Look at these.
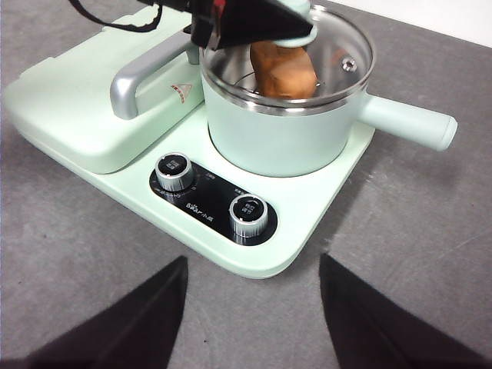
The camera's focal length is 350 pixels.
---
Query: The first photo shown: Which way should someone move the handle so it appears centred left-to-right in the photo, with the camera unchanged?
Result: left
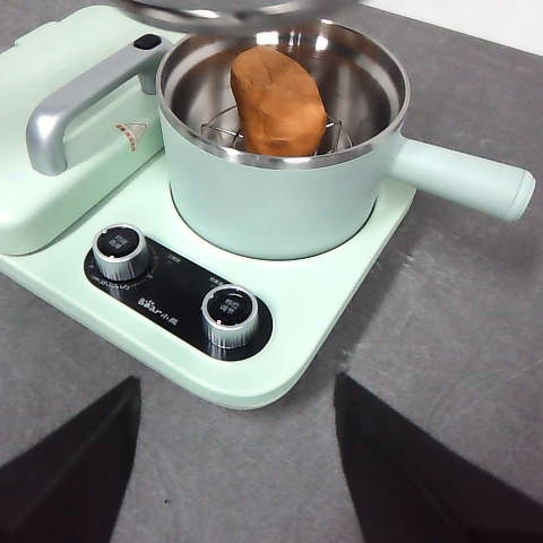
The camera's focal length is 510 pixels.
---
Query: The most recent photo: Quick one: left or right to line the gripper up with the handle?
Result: left
